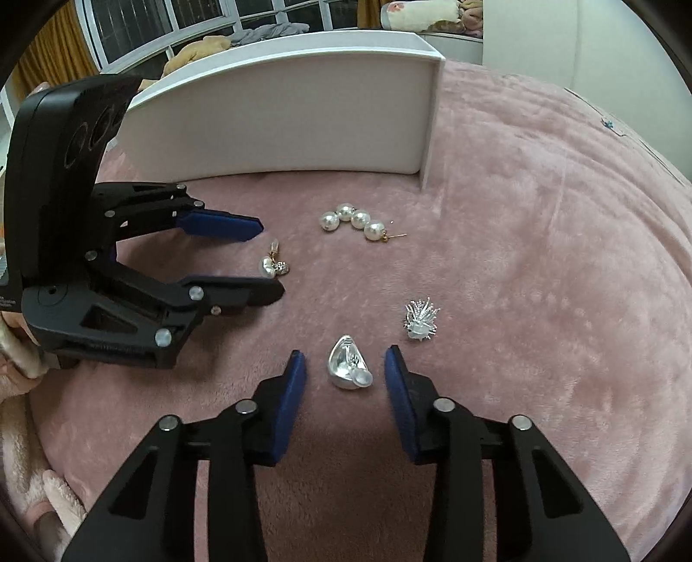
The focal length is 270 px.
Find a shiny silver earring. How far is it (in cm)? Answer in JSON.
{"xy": [348, 365], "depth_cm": 11.2}
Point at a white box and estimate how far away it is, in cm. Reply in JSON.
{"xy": [294, 117], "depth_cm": 14.9}
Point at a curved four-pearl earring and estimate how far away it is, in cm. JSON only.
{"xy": [353, 221], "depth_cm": 15.5}
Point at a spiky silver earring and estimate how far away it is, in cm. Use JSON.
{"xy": [421, 321], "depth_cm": 11.9}
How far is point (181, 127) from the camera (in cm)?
15.0
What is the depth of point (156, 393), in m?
0.116
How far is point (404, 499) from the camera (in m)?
0.081
